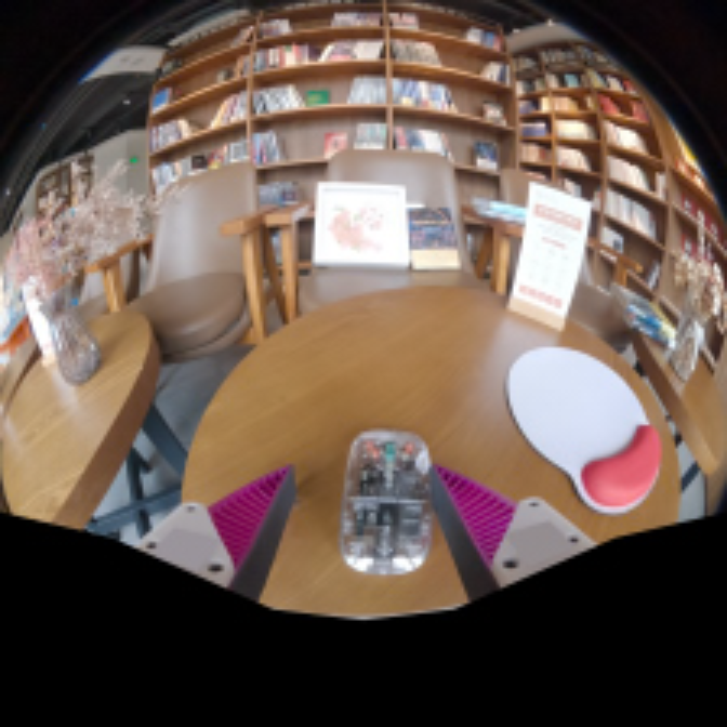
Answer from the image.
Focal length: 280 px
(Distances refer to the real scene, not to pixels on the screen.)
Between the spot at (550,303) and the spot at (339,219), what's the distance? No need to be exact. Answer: Around 68 cm
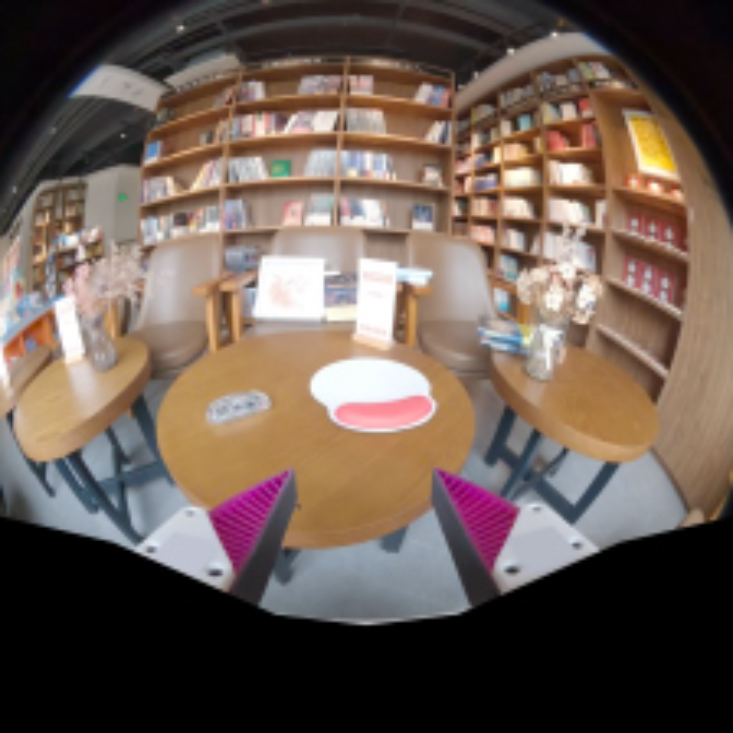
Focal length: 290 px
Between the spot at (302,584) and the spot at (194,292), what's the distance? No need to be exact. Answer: Around 101 cm
